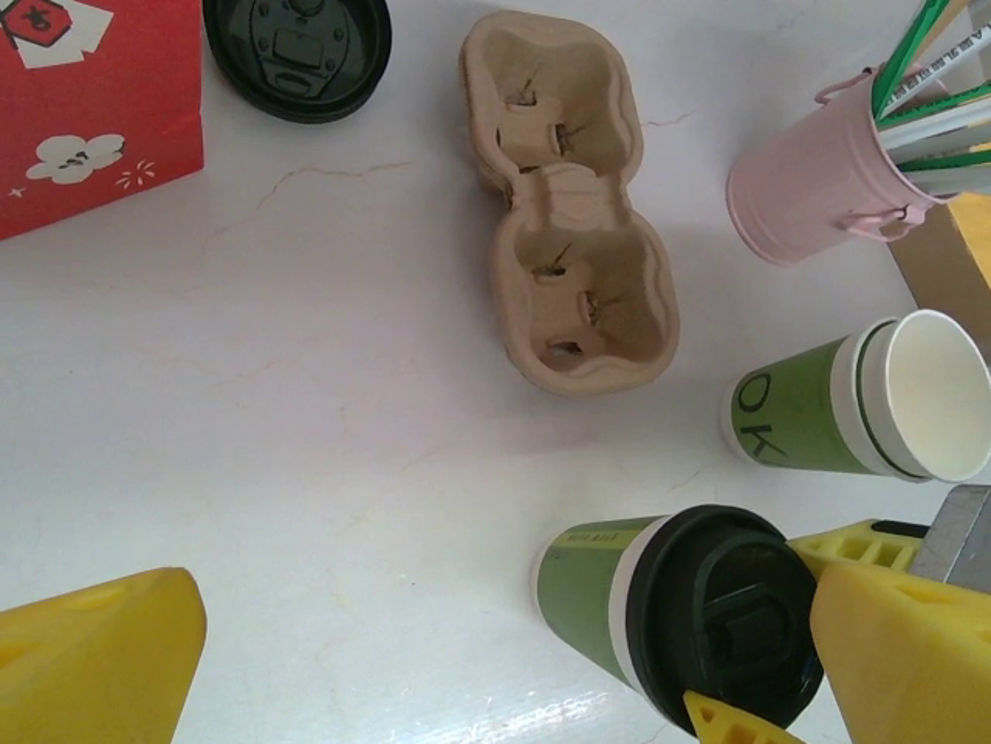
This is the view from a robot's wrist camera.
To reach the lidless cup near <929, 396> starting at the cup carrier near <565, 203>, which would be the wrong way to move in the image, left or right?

Left.

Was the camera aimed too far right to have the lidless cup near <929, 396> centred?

No.

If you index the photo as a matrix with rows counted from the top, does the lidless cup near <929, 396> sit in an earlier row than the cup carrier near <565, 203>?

No.

